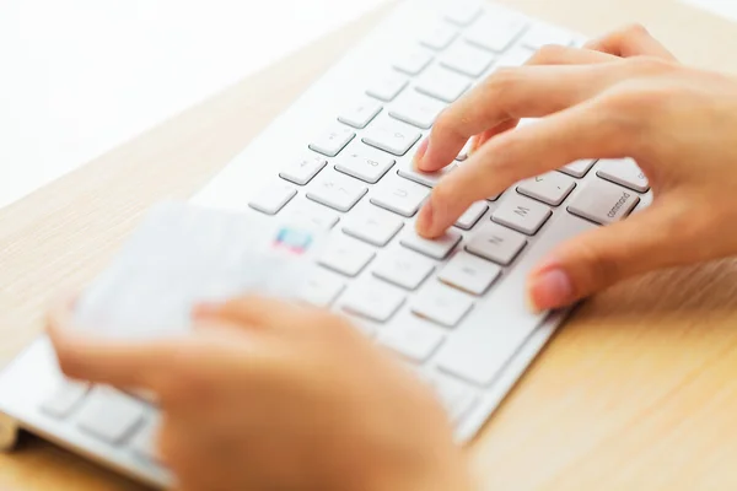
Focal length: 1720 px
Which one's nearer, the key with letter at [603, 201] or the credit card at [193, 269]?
the credit card
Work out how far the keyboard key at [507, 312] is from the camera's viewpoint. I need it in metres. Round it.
approximately 0.55 metres
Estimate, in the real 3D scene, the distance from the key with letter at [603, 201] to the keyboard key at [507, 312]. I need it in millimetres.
approximately 69 millimetres
